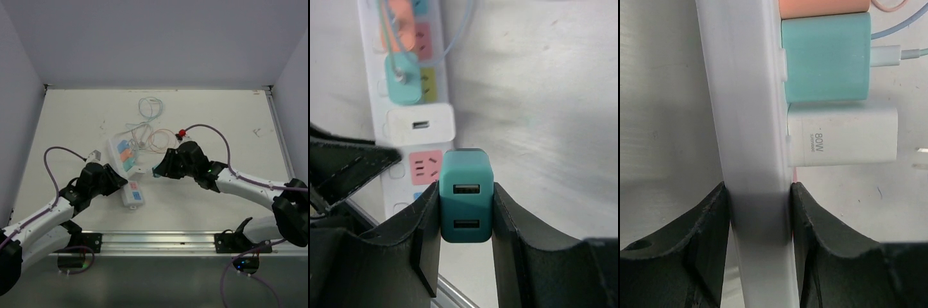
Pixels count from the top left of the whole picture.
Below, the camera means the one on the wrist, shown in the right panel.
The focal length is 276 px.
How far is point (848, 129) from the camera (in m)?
0.135
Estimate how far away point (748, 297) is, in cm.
14.1
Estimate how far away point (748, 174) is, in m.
0.121
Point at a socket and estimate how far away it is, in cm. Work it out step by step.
Pixel: (748, 97)
Edges: (718, 142), (785, 132)
Apparent size = sqrt((785 - 718)**2 + (142 - 132)**2) = 68 px
Physical size ~ 3.0 cm
Distance = focal length * physical size / apparent size = 276 * 3.0 / 68 = 12.2 cm
